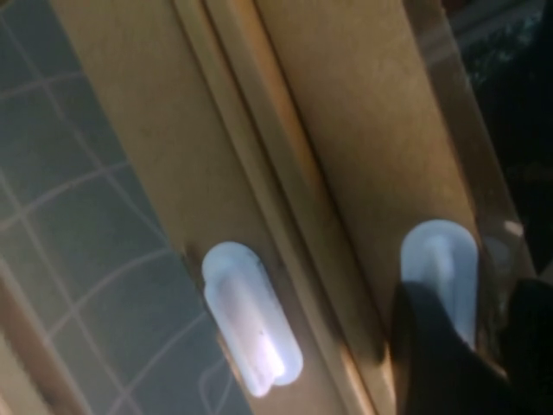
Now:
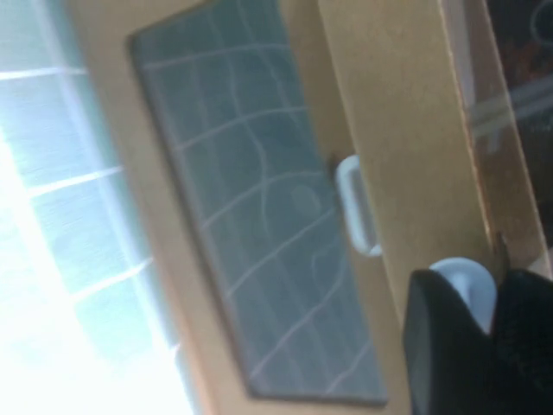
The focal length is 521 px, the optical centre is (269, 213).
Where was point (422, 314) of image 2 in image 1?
on the gripper
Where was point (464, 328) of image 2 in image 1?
on the gripper
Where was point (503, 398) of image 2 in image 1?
on the gripper
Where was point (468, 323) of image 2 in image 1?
on the gripper
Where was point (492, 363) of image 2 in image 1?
on the gripper
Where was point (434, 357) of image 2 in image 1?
on the gripper
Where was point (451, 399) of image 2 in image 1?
on the gripper
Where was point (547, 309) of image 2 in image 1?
on the gripper
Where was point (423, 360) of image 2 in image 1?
on the gripper
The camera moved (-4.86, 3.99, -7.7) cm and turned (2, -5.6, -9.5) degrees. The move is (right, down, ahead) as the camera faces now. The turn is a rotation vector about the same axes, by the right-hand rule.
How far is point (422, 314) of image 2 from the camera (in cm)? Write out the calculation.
Same point in image 1: it moves with the camera, so can't triangulate
Depth: about 9.4 cm
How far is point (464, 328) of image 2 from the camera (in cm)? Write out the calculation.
Same point in image 1: it moves with the camera, so can't triangulate
Depth: about 8.6 cm
